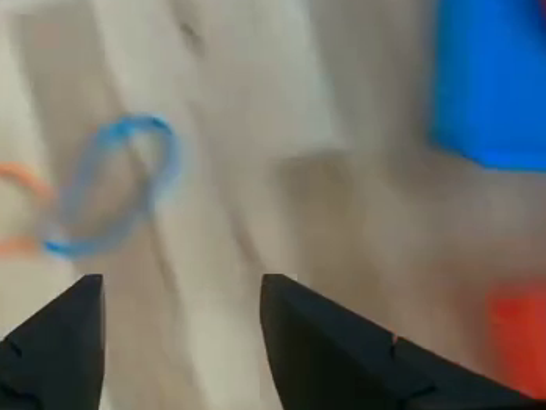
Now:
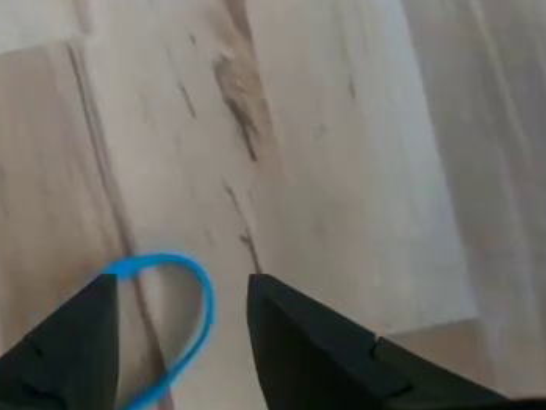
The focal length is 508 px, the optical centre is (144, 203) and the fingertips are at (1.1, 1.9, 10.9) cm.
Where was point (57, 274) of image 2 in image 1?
[81, 134]
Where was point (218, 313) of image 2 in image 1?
[183, 153]
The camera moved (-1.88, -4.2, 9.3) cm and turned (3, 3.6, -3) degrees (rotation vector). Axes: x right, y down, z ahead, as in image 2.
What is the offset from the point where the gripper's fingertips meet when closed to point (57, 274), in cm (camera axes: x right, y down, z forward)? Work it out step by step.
Same point in image 1: (81, 134)
Lens distortion: small
Without the rotation = (81, 134) rotated by (-3, -3.6, 3) degrees = (52, 156)
Shift in y = 156 − 274 = -118 px
Pixels from centre = 156 − 203 = -47 px
Depth = (focal length × move down − pixels from centre × move ahead) / shift = (508 × (-4.2) − (-47) × 9.3) / (-118) = (-2133.6 − (-437.1)) / (-118) = -1696.5 / (-118) = 14.4 cm
Right of the camera = (x − centre x) × depth / focal length = (57 − 144) × 14.4 / 508 = -2.5 cm
Down from the camera = (y − centre y) × depth / focal length = (274 − 203) × 14.4 / 508 = 2.0 cm
From the fingertips = (right, down, depth) − fingertips = (-2.5, 2.0, 14.4) − (1.1, 1.9, 10.9) = (-3.6, 0.1, 3.5) cm
Is that point where the fingertips would close? no
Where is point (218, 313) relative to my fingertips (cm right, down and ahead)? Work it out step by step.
Same point in image 1: (183, 153)
Lens distortion: small
Without the rotation = (183, 153) rotated by (-3, -3.6, 3) degrees = (153, 181)
Shift in y = 181 − 313 = -132 px
Pixels from centre = 181 − 203 = -22 px
Depth = (focal length × move down − pixels from centre × move ahead) / shift = (508 × (-4.2) − (-22) × 9.3) / (-132) = (-2133.6 − (-204.6)) / (-132) = -1929 / (-132) = 14.6 cm
Right of the camera = (x − centre x) × depth / focal length = (218 − 144) × 14.6 / 508 = 2.1 cm
Down from the camera = (y − centre y) × depth / focal length = (313 − 203) × 14.6 / 508 = 3.2 cm
From the fingertips = (right, down, depth) − fingertips = (2.1, 3.2, 14.6) − (1.1, 1.9, 10.9) = (1.0, 1.3, 3.7) cm
Is that point where the fingertips would close? no
